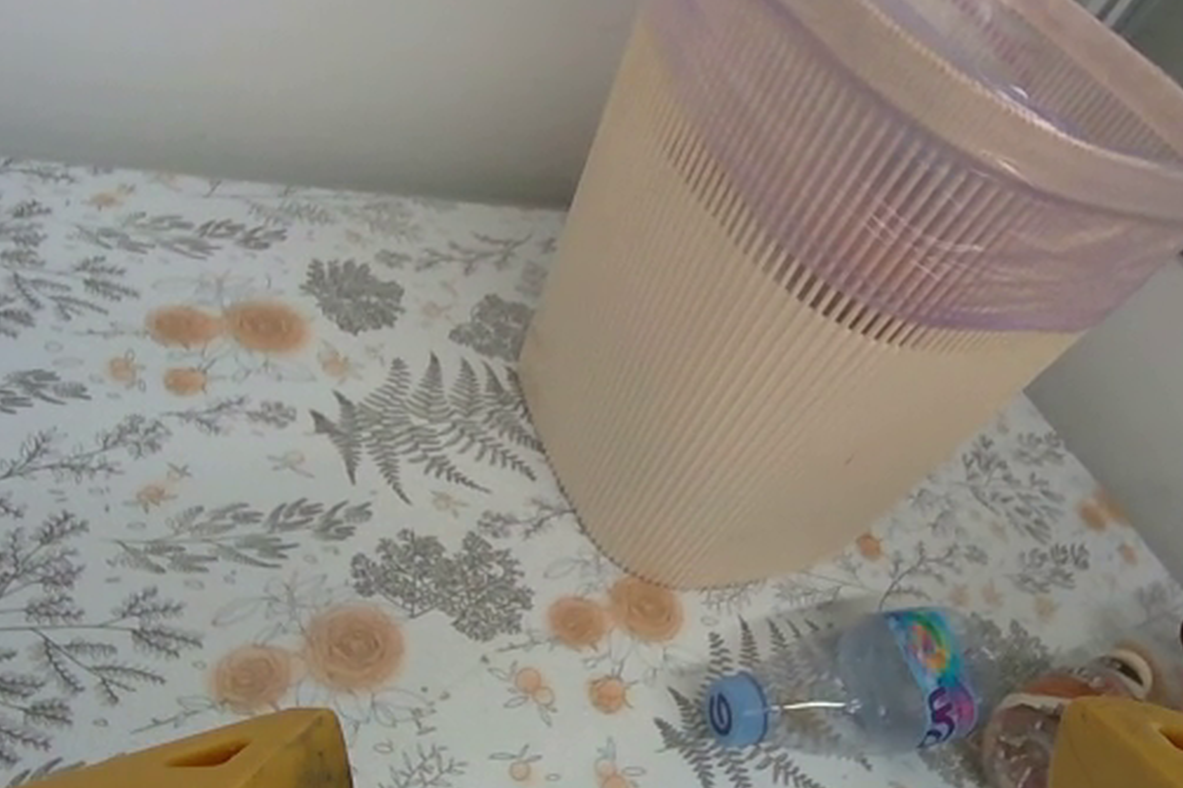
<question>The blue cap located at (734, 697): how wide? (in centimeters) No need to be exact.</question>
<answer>3cm.</answer>
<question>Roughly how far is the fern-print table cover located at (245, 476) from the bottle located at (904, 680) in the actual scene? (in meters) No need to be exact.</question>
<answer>0.33m.</answer>
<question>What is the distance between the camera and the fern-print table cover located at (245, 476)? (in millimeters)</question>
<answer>429mm.</answer>
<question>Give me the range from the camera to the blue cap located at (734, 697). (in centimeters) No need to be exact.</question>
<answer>42cm.</answer>
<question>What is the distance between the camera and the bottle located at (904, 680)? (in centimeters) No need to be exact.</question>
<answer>46cm.</answer>
